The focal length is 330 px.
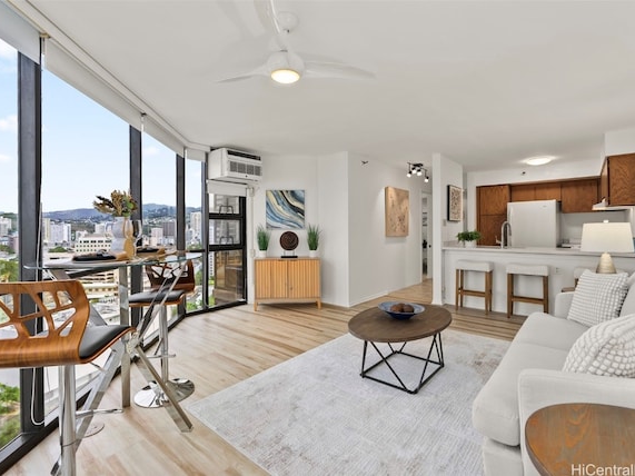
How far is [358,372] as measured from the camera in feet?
9.05

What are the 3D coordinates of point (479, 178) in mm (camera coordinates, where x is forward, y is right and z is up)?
(6734, 3257, 1198)

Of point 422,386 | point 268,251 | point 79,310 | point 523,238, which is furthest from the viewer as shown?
point 523,238

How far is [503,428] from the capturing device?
1.34 m

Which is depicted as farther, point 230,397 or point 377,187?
point 377,187

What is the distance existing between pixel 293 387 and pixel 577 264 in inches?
157

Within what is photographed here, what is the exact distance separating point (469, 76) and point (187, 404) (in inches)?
126

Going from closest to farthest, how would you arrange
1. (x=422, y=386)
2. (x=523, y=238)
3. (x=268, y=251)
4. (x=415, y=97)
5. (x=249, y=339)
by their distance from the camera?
1. (x=422, y=386)
2. (x=415, y=97)
3. (x=249, y=339)
4. (x=268, y=251)
5. (x=523, y=238)

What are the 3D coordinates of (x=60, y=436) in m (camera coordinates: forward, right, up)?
(1.45, -1.16, -0.90)

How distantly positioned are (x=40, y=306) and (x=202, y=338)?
2.53m

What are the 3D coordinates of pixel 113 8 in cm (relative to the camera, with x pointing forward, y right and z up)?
(174, -110, 124)

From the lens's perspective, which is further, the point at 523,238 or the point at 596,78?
the point at 523,238

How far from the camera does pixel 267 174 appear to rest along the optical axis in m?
5.24

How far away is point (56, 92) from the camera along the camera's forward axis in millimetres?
2260

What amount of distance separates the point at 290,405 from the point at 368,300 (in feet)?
11.1

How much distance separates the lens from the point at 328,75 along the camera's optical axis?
6.80ft

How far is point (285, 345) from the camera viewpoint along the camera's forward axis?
11.3ft

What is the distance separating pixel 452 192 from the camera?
5535mm

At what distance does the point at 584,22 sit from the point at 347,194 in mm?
3305

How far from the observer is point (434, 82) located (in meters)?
2.67

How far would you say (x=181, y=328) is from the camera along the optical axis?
3.99 m

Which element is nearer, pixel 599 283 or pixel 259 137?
pixel 599 283

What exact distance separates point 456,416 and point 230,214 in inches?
158
